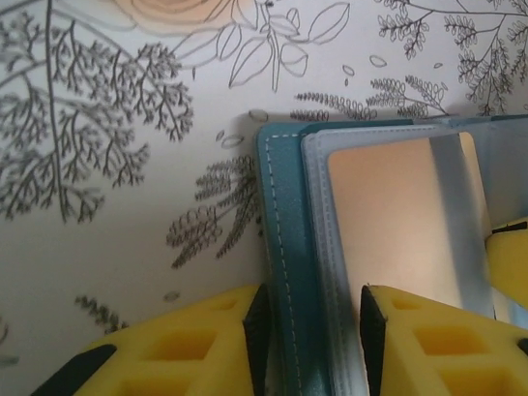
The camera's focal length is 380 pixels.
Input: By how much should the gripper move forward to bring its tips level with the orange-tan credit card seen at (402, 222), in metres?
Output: Approx. 0.020m.
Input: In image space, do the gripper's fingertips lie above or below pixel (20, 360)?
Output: In the photo, the gripper's fingertips are above pixel (20, 360).
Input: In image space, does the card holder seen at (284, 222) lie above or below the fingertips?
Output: The card holder seen at (284, 222) appears above the fingertips in the 2D image.
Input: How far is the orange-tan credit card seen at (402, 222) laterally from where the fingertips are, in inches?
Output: Maybe 1.0in right.
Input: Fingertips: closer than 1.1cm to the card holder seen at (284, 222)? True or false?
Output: false
